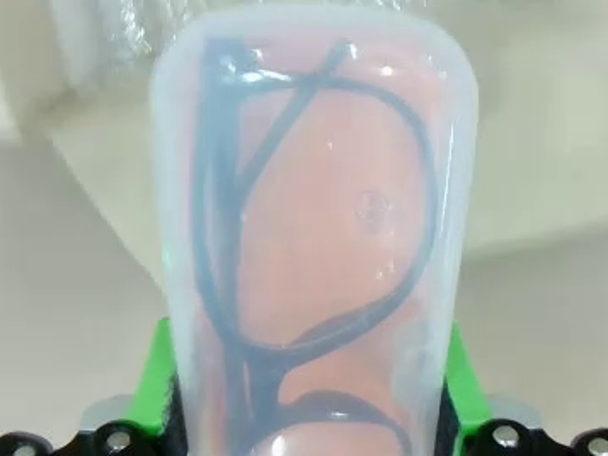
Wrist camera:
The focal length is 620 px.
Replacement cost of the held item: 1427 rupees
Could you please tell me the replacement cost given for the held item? The replacement cost given is 1427 rupees.
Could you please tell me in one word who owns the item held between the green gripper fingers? Unknown
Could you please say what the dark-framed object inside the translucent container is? A pair of glasses
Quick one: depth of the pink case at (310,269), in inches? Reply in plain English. 4.7 in or so.
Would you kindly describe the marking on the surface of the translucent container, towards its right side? There is a faint, small circular mark on it.
